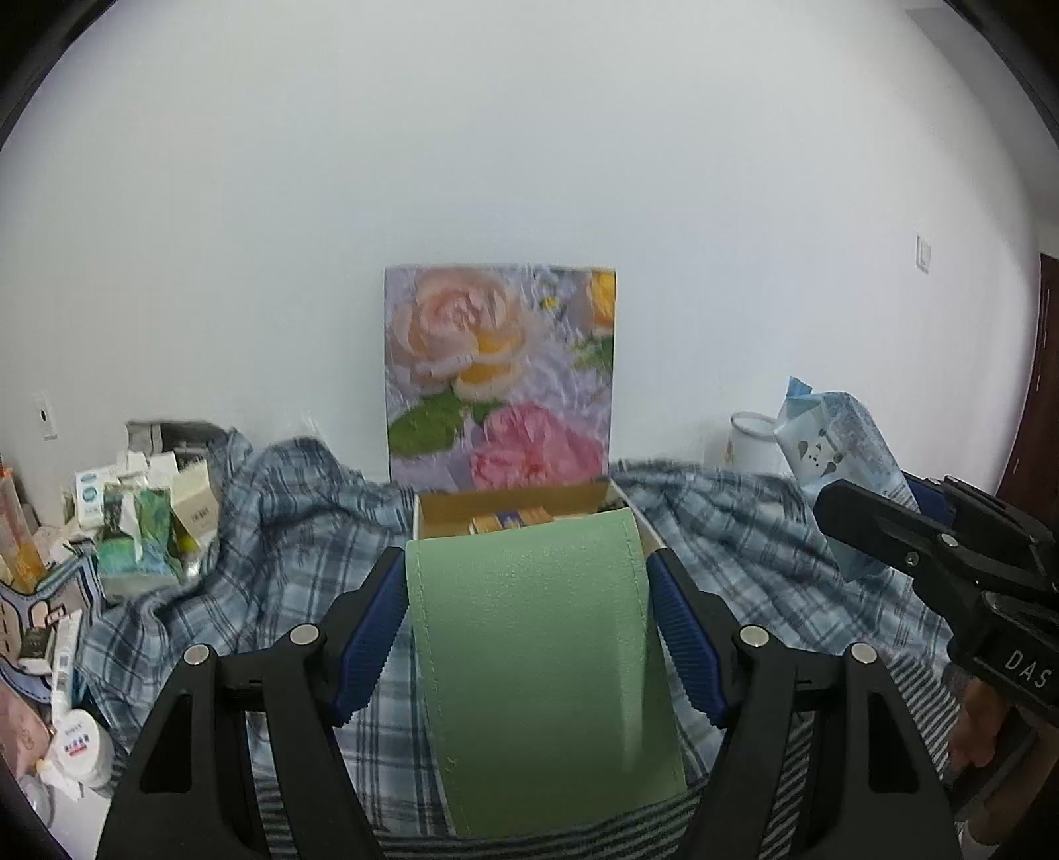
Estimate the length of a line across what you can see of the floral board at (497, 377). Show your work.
Physical size ~ 28.9 cm
Opposite edges: (385, 378), (611, 376)
Size in the image = sqrt((611 - 385)**2 + (378 - 376)**2) = 226 px
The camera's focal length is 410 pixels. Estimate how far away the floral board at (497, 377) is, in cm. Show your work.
Distance from the camera = focal length * physical size / size in the image = 410 * 28.9 / 226 = 52.4 cm
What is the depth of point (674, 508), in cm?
48.5
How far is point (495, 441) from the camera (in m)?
0.519
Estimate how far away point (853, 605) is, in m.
0.313
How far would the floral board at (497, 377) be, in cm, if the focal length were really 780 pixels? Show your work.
Distance from the camera = focal length * physical size / size in the image = 780 * 28.9 / 226 = 99.7 cm
